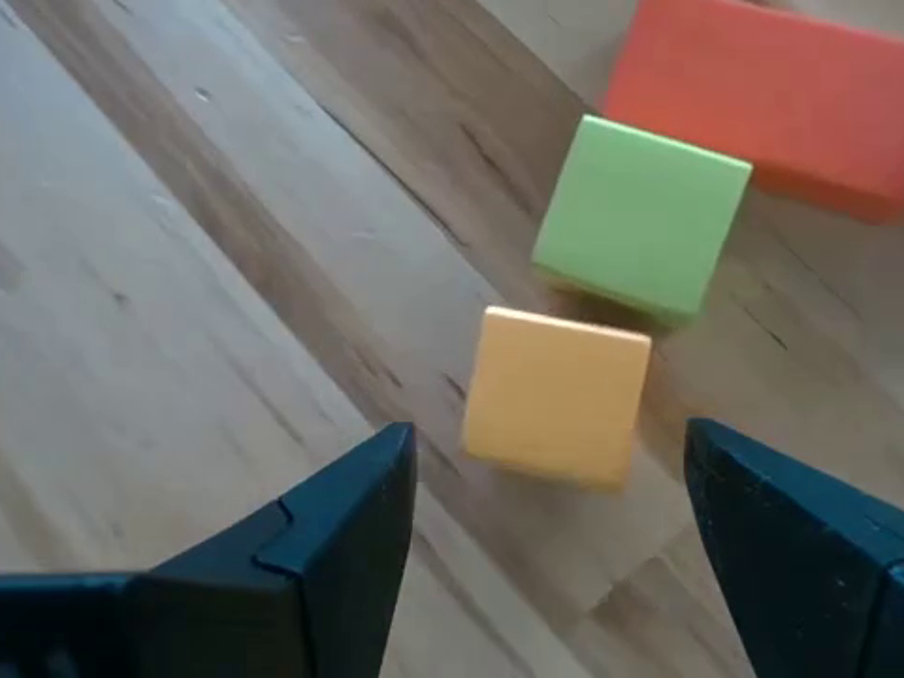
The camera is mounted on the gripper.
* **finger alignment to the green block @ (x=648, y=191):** Right: 1.6 centimeters, up: 4.3 centimeters.
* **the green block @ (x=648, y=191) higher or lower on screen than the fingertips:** Higher.
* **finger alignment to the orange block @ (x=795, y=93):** Right: 4.6 centimeters, up: 5.9 centimeters.
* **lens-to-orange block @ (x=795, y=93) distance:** 11.5 centimeters.
